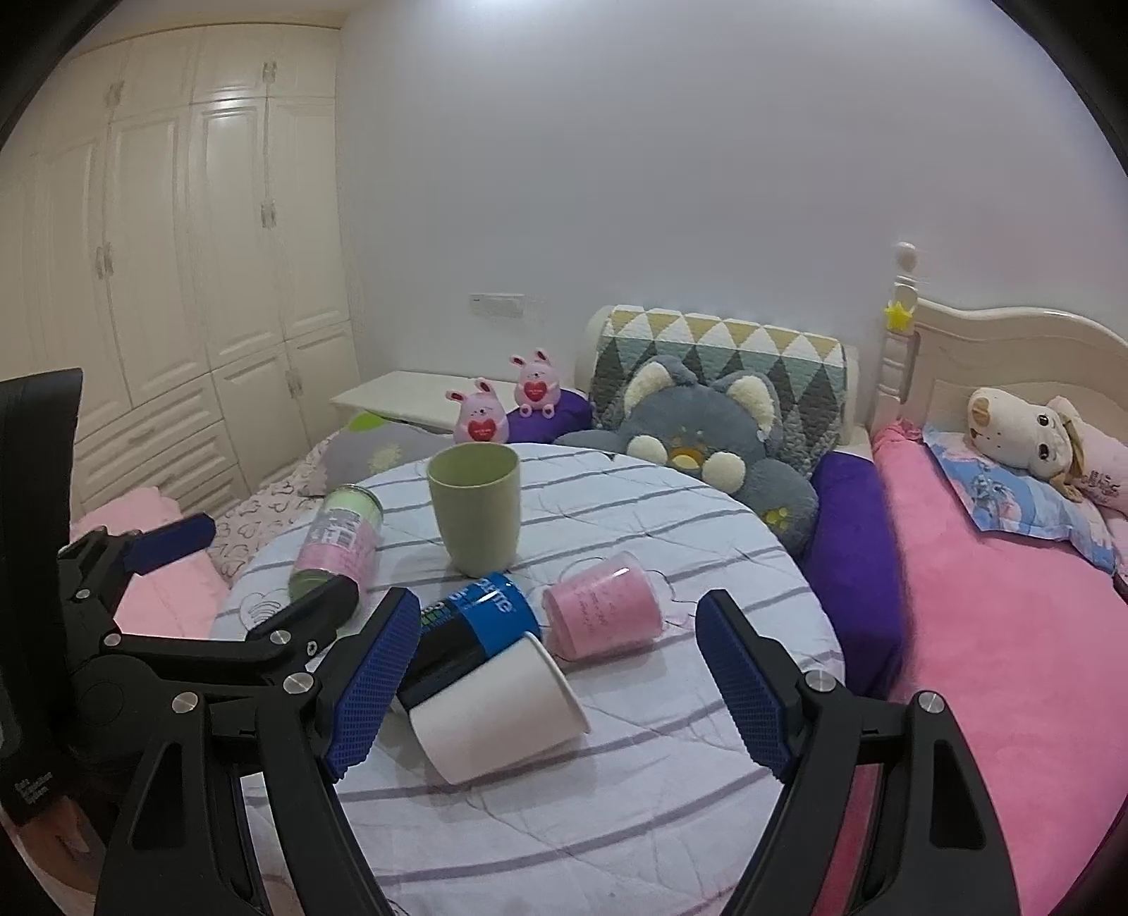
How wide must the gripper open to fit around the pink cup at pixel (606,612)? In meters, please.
approximately 0.073 m
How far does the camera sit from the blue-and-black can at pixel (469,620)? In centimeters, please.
approximately 25.7 cm
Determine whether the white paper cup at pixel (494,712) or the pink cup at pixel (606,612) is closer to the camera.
the white paper cup
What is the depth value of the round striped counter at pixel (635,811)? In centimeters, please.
approximately 18.9 cm
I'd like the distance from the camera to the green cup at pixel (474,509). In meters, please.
approximately 0.329 m
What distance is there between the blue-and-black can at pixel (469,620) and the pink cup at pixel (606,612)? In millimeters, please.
approximately 87 mm
